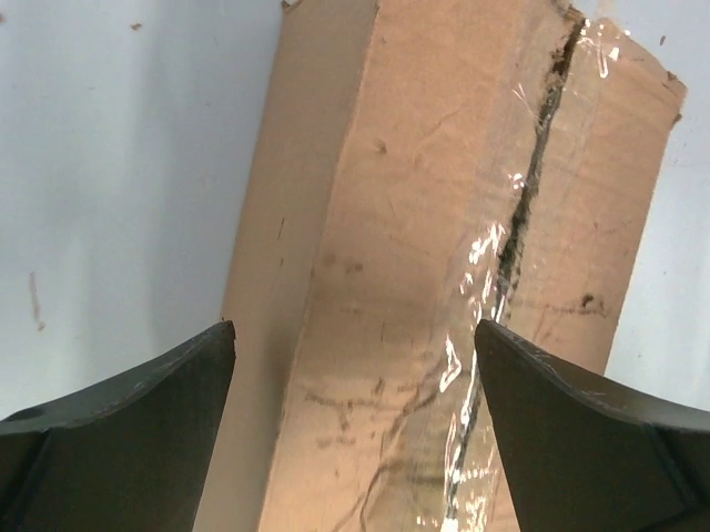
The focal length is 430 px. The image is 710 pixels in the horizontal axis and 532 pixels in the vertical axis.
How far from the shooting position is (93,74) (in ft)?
0.58

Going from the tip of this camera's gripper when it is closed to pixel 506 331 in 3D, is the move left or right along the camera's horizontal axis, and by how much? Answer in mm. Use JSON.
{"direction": "right", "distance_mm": 47}

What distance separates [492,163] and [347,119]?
0.191 feet

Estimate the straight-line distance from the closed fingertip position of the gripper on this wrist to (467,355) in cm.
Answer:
5.1

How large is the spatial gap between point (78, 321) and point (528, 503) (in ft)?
0.64

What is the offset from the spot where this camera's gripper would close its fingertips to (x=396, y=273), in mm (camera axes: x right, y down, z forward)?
(16, -16, -2)

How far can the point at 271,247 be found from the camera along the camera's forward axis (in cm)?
17.0

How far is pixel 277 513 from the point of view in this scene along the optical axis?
0.14m

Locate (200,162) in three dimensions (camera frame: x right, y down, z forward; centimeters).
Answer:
(-7.4, -5.0, 20.6)

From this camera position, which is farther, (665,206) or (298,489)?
(665,206)

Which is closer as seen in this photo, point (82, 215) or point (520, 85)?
point (520, 85)

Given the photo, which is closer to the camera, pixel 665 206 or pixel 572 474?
pixel 572 474

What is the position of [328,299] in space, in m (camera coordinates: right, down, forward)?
(-0.008, 0.010, 0.138)

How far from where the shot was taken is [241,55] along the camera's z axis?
19.9 cm

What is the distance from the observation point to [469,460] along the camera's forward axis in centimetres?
17.2

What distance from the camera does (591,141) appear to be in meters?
0.18

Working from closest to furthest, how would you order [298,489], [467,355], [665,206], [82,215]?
[298,489], [467,355], [82,215], [665,206]

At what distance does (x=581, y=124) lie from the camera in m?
0.17

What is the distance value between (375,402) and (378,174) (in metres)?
0.08

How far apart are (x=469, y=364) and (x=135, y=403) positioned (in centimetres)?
12.2

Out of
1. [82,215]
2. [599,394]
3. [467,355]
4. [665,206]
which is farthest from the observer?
[665,206]

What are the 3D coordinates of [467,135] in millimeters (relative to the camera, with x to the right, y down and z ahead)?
(39, -46, 149)

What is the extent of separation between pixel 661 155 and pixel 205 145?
21.7cm

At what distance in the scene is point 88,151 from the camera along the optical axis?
0.604ft

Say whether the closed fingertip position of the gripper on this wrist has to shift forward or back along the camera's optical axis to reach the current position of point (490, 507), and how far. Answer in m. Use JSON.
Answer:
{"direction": "forward", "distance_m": 0.031}

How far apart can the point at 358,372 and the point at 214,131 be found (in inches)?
5.26

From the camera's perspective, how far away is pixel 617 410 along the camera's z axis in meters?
0.07
